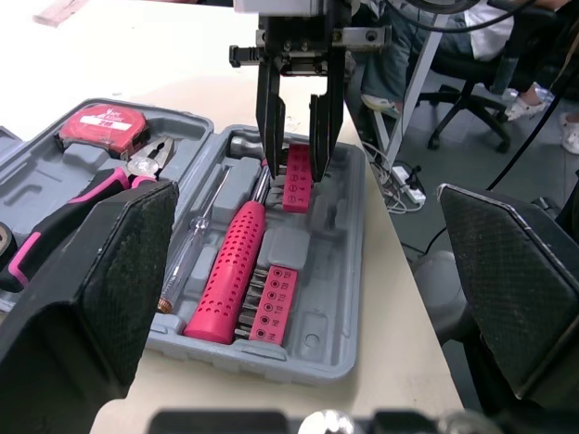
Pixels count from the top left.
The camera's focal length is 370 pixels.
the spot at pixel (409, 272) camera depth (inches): 9.6
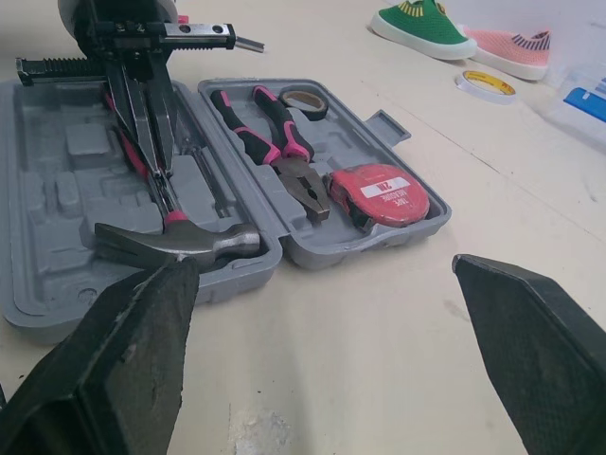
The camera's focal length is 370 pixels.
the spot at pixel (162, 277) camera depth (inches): 3.1
